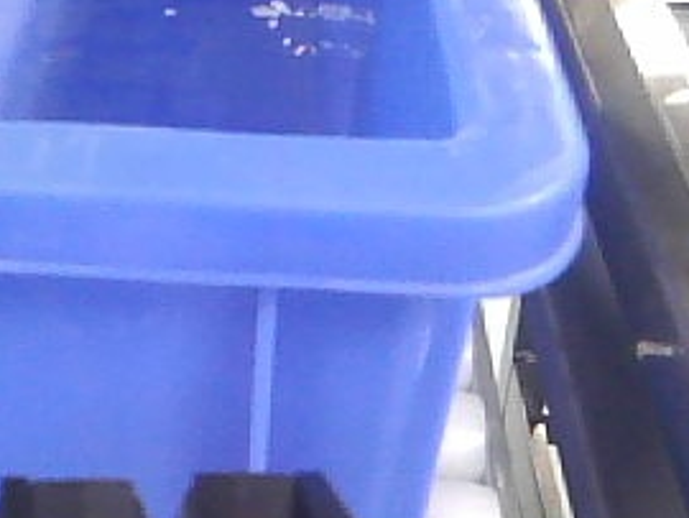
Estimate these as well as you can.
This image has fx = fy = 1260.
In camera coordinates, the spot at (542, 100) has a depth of 19 cm.
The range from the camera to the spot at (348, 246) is 17 cm.
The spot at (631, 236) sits 42 cm from the camera.
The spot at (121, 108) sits 49 cm from the camera.
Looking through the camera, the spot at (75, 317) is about 18 cm away.
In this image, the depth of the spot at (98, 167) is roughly 16 cm.
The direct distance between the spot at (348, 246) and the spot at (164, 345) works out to 4 cm.
